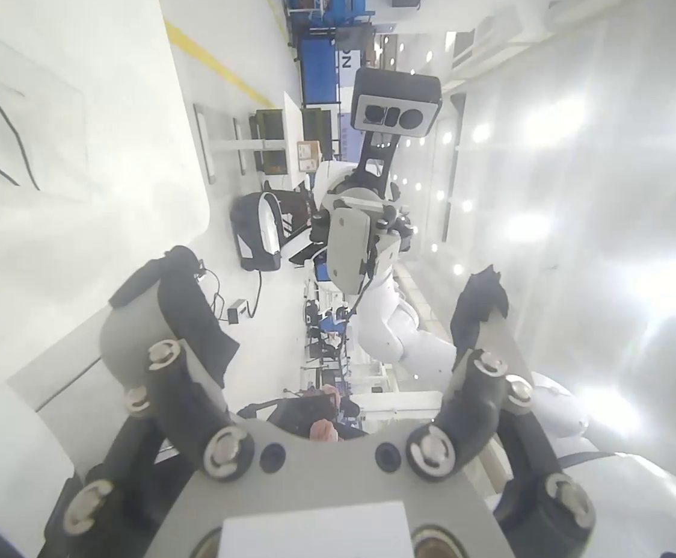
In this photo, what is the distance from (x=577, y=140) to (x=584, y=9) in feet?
5.553

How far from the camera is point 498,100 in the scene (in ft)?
16.037

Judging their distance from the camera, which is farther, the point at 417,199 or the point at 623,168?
the point at 417,199

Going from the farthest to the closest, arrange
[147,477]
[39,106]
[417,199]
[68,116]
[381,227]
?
1. [417,199]
2. [68,116]
3. [39,106]
4. [381,227]
5. [147,477]

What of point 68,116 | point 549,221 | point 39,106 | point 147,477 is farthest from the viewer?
point 549,221

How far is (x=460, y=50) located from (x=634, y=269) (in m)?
4.898

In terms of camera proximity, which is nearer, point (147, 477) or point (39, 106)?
point (147, 477)

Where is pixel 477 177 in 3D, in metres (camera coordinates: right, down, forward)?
(2.898, -2.126, 5.444)

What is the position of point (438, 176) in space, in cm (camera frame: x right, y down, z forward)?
(245.2, -252.4, 638.4)

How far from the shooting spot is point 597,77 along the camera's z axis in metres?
3.538

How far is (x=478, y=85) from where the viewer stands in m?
5.275

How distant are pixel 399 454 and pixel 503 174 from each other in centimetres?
610.3

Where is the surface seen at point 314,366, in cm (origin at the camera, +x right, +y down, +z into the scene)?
(-46.9, 176.3, 555.1)

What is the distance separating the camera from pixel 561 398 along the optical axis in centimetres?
43.7

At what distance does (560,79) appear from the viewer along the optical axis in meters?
3.939

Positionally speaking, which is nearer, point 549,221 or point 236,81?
point 236,81

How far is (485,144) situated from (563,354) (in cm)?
400.8

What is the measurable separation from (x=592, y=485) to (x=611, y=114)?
518.3 cm

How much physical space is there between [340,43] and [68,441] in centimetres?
628.7

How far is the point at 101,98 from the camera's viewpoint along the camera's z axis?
0.922 ft

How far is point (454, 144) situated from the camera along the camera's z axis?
19.685 feet

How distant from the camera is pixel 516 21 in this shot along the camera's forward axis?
4.014m

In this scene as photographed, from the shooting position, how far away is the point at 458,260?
6073mm
